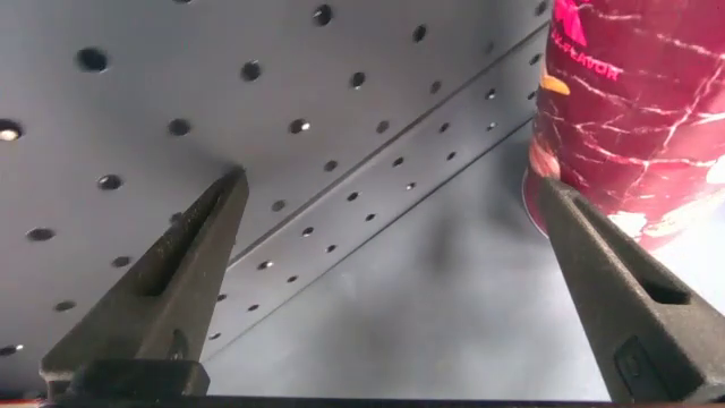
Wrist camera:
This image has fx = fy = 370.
Given the spot at pixel (62,119) and the spot at pixel (145,196), the farther one from the lens is the spot at pixel (145,196).
The front-to-back separation from the spot at pixel (275,133) back to the spot at pixel (347,195) is 4.2 cm.
The distance from the camera to the spot at pixel (284,389) is 18.1 cm.
Measured point to point, the spot at pixel (145,196) and the spot at pixel (275,133) are 4.4 cm apart.
Between the spot at pixel (293,132) and the spot at pixel (117,331), the object deeper in the scene is the spot at pixel (293,132).
